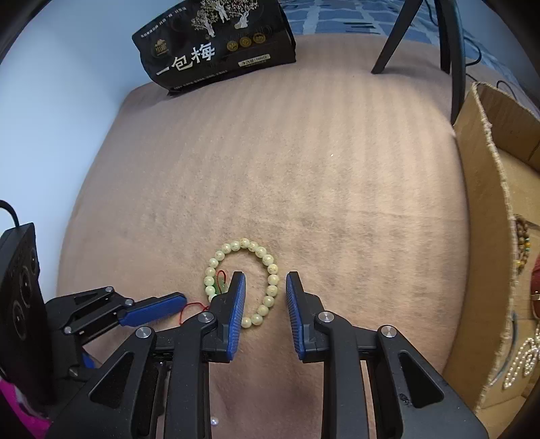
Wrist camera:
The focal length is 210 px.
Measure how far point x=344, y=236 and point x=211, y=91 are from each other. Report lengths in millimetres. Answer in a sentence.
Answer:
The distance from point x=344, y=236 to point x=211, y=91 is 277 mm.
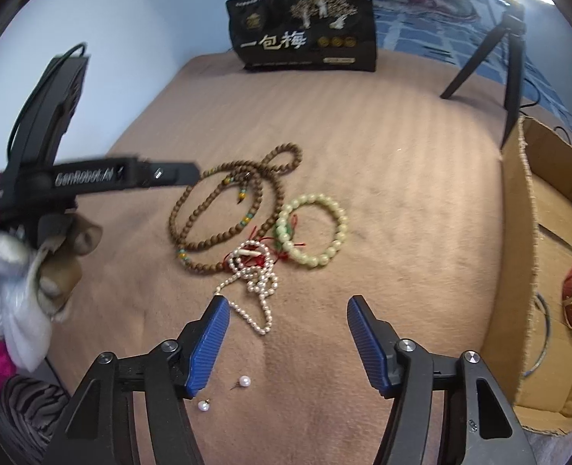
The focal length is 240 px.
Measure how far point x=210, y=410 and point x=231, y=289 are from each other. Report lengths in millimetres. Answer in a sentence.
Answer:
The distance from point x=210, y=410 to point x=231, y=289 is 104 mm.
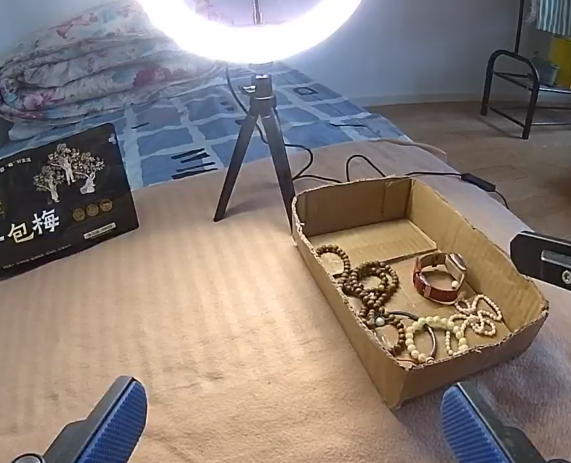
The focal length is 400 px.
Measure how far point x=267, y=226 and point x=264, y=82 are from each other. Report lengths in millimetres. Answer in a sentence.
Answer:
The distance from point x=267, y=226 to point x=264, y=82 is 185 mm.
